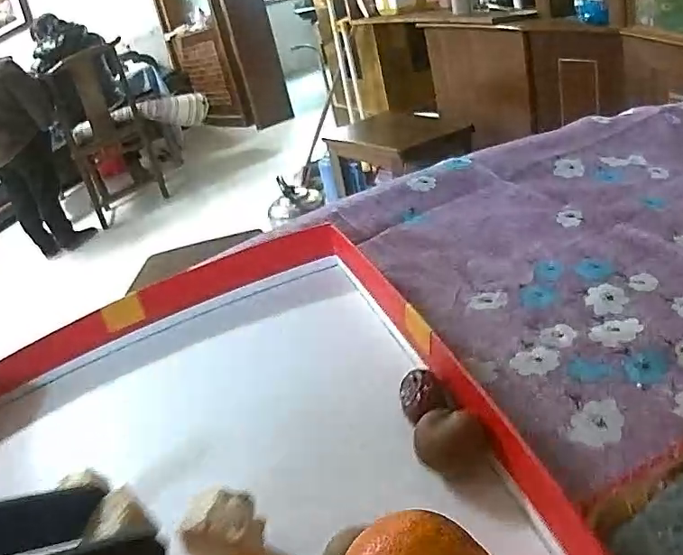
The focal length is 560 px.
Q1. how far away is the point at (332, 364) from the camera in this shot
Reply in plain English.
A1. The camera is separated from the point at (332, 364) by 0.8ft.

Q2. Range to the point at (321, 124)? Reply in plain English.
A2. The image puts the point at (321, 124) at a depth of 7.6ft.

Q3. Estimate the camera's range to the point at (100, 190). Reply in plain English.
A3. The camera is separated from the point at (100, 190) by 10.4ft.

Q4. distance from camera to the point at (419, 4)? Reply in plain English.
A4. From the lens, the point at (419, 4) is about 5.9ft away.

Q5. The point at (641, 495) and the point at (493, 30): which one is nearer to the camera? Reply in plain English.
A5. Comparing how far the point at (641, 495) and the point at (493, 30) are from the camera, the nearer is the point at (641, 495).

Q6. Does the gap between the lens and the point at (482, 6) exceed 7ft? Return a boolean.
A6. False

